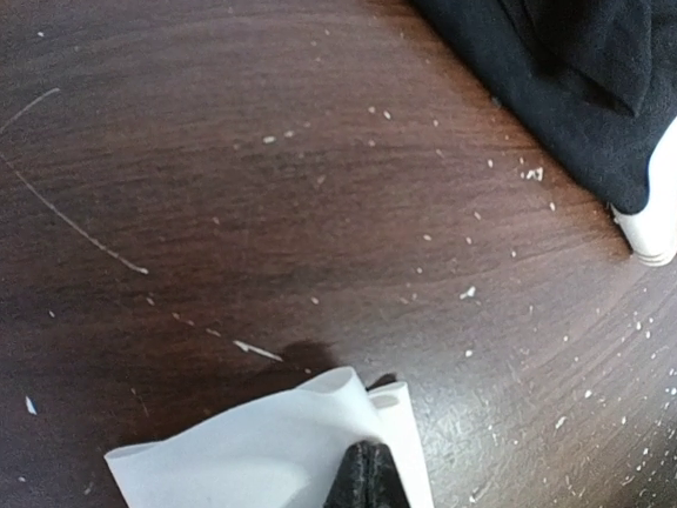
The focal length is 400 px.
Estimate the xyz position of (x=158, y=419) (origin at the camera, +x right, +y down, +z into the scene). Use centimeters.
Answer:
(-4.3, 3.9, 8.2)

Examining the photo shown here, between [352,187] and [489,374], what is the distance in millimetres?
70

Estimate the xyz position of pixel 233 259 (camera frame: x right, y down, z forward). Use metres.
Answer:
(-0.025, 0.001, 0.090)

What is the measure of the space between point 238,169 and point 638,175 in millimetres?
144

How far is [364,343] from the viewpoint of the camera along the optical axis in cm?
9.9

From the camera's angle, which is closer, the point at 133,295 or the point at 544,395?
the point at 133,295

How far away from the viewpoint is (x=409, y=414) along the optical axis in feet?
0.331

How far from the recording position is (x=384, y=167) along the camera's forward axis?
0.104 metres

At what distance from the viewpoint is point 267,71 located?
3.75 inches

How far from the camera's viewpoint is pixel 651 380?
147mm

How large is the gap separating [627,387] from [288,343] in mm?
154

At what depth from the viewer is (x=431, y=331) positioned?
0.106 m

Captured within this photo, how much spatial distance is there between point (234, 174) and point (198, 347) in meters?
0.041

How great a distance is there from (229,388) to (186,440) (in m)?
0.017

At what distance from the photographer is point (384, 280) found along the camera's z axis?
0.336 feet

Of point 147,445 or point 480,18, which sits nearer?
point 147,445

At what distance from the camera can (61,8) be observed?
3.02 inches

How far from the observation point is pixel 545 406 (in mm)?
120

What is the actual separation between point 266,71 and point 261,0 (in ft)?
0.080

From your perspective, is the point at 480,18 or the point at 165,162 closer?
the point at 165,162

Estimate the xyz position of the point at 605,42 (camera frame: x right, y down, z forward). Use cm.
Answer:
(8.4, -6.8, 9.3)
